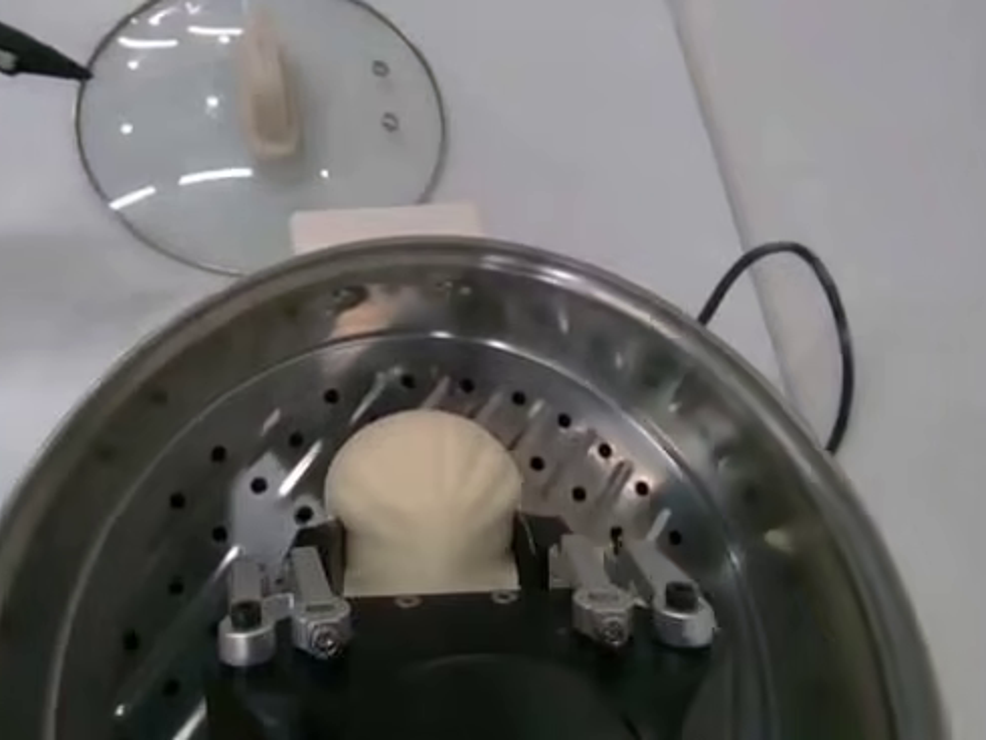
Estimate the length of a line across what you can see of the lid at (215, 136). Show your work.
Real size ~ 27.7 cm
Edge pixels: (79, 136), (443, 136)
Size in the image = 443 - 79 = 364 px
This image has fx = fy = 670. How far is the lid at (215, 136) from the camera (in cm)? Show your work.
Distance from the camera = focal length * real size / size in the image = 670 * 27.7 / 364 = 51.0 cm
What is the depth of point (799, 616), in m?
0.244
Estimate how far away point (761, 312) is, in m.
0.516
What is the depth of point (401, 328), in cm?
29.6
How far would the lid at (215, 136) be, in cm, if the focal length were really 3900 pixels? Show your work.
Distance from the camera = focal length * real size / size in the image = 3900 * 27.7 / 364 = 296.8 cm
